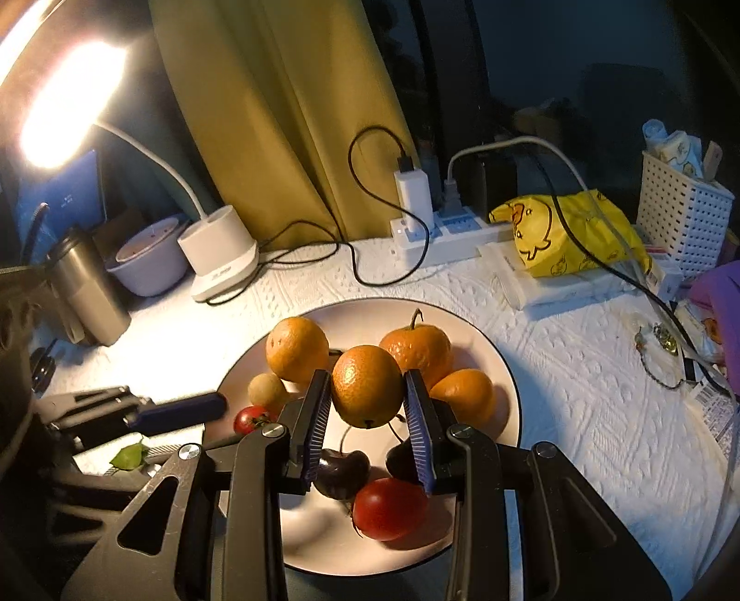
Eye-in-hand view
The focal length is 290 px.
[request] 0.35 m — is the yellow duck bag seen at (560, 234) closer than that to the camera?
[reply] yep
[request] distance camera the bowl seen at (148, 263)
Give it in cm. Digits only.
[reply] 29.5
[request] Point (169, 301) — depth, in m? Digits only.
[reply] 0.332
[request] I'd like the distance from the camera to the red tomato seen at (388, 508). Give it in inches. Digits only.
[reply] 3.6
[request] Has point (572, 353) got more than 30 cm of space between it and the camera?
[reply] nope
